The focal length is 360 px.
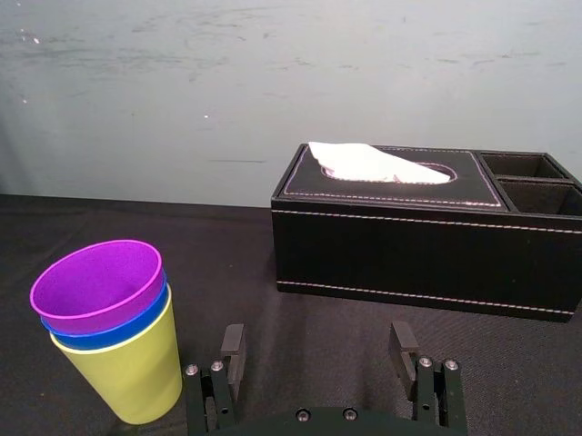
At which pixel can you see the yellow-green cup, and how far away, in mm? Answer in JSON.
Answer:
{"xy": [126, 378], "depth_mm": 192}

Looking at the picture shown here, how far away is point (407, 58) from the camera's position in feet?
1.840

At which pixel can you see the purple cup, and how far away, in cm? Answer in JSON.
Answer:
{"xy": [96, 281], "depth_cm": 21.6}

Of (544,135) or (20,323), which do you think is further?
(544,135)

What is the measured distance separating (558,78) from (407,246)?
0.471 m

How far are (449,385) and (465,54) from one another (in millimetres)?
552

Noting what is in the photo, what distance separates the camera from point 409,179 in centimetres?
29.3

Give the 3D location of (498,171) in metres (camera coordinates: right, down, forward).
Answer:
(0.196, -0.051, 0.342)

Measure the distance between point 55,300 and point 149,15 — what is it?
0.588 m

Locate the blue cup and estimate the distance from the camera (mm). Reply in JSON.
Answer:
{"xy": [114, 331], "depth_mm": 172}

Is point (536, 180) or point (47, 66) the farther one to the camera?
point (47, 66)

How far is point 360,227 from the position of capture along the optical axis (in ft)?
0.892

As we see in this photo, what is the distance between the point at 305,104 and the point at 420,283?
439mm

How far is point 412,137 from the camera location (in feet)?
2.049

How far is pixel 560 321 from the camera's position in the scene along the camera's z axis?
280mm

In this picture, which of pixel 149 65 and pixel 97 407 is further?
pixel 149 65

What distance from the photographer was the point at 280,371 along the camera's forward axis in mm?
255

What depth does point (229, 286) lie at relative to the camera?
1.098ft

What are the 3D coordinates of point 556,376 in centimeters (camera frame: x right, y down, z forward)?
(18.0, 10.5, 24.4)

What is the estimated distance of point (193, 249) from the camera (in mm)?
387
